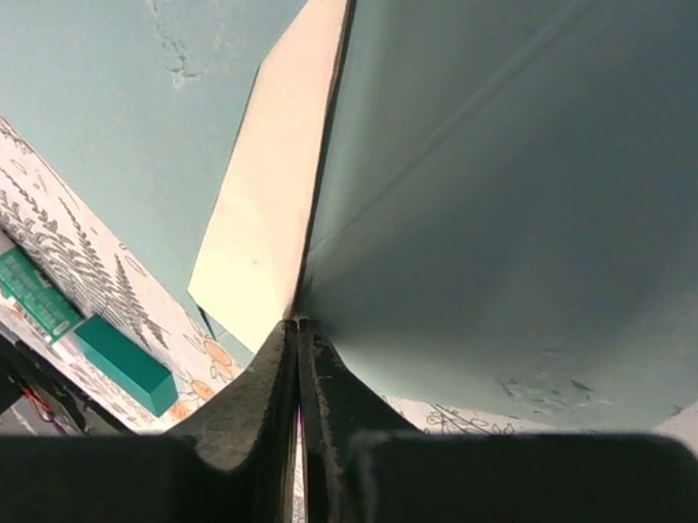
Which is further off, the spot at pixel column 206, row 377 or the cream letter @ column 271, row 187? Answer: spot at pixel column 206, row 377
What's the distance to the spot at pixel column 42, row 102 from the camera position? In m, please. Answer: 0.16
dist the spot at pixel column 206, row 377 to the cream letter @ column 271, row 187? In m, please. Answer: 0.13
